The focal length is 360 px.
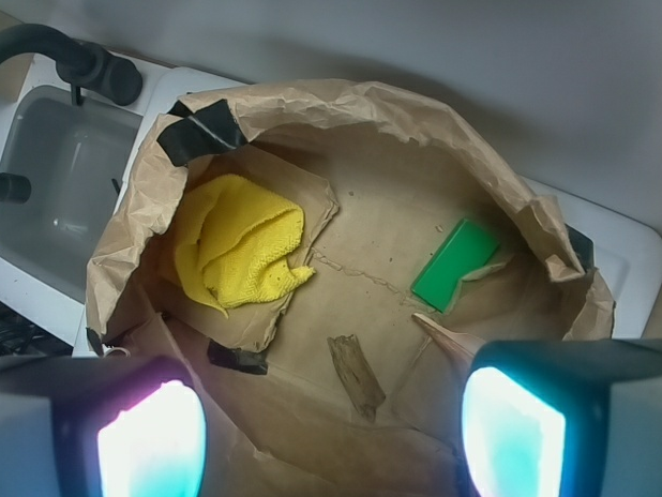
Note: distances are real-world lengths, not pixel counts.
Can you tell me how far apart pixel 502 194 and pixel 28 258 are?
1.409ft

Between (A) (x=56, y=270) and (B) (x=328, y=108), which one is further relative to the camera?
(A) (x=56, y=270)

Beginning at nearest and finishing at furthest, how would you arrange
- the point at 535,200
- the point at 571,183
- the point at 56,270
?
1. the point at 535,200
2. the point at 571,183
3. the point at 56,270

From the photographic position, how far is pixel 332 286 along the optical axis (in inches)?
10.57

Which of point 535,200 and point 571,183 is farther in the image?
point 571,183

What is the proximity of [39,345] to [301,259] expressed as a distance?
0.993ft

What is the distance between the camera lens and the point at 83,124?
0.325m

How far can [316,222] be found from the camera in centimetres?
26.4

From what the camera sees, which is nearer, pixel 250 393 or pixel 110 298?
pixel 110 298

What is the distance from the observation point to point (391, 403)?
0.852 feet

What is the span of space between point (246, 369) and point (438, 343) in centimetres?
14.4

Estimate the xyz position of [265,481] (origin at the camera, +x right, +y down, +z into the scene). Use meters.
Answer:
(-0.037, 0.132, 0.191)

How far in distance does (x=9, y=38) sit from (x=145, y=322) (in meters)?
0.215

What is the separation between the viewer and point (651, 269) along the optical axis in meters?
0.235

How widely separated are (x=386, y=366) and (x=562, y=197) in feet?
0.572

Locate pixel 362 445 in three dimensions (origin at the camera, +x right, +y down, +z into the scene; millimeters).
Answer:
(23, 139, 245)

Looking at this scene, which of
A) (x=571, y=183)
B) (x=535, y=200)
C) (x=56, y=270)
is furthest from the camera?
(x=56, y=270)

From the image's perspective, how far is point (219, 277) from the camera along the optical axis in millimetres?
263

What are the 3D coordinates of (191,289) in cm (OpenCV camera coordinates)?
(-10.2, 3.0, 25.3)

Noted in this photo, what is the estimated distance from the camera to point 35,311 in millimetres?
330

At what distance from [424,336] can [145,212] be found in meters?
0.203

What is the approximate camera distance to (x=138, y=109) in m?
0.301

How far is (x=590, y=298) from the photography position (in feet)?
0.464
